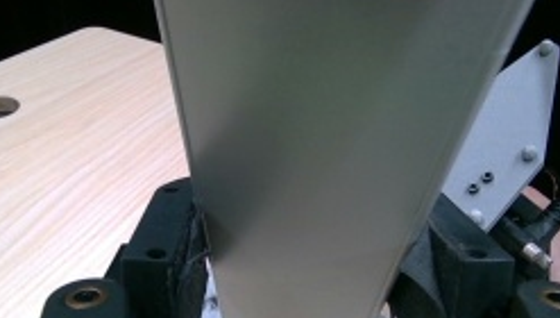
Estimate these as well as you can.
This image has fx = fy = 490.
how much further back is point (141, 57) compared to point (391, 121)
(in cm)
About 58.5 cm
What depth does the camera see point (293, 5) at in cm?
About 5.7 cm
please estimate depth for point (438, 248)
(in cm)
About 8.5 cm
